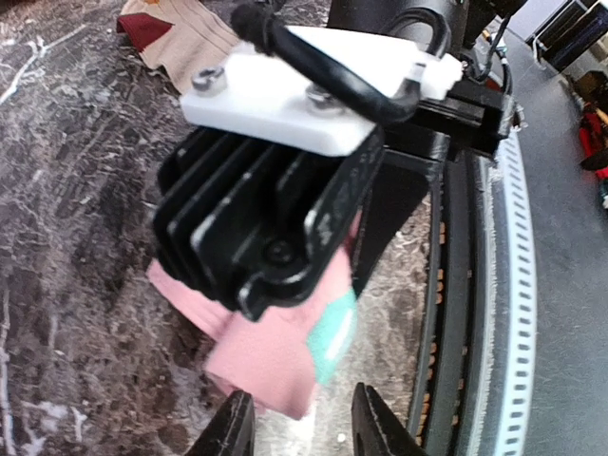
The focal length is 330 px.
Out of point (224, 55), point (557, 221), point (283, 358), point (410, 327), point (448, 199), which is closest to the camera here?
point (283, 358)

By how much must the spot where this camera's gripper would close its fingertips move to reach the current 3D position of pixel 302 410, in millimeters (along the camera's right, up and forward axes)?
(0, -18, 22)

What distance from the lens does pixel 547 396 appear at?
199 mm

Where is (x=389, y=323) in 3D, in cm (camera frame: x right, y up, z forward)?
(5.6, -5.7, 18.6)

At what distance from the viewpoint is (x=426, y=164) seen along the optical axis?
0.305 ft

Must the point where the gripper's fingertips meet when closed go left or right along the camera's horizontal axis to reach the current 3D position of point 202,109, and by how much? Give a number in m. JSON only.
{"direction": "left", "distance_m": 0.019}

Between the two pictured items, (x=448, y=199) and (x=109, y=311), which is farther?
(x=448, y=199)

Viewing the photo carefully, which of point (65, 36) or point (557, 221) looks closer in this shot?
point (65, 36)

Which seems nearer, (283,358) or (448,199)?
(283,358)

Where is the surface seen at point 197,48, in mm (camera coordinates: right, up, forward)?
(-73, 133, 208)

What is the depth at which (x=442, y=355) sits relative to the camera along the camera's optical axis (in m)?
0.19

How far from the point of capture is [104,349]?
0.449ft

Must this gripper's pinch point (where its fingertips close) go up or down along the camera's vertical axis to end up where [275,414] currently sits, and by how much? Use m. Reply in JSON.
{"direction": "down", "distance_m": 0.044}

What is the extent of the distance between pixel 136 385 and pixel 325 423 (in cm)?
10.1

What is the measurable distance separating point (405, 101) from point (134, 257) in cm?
15.3

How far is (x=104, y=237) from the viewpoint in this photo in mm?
155

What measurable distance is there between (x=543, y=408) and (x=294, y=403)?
0.24 m

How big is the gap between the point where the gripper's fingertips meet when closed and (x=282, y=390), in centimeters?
2.1

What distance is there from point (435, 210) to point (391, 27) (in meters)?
0.17

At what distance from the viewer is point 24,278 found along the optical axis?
5.23 inches

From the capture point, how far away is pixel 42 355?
124 millimetres

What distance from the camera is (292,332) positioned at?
12.1 centimetres

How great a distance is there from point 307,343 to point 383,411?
0.05m

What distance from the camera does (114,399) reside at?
0.425ft

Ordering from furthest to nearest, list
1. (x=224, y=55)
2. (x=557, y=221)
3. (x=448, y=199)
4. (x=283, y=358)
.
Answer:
(x=557, y=221) → (x=448, y=199) → (x=224, y=55) → (x=283, y=358)

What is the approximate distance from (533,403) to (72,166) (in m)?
0.38

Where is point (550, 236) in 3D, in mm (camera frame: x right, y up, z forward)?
(258, -7, 262)
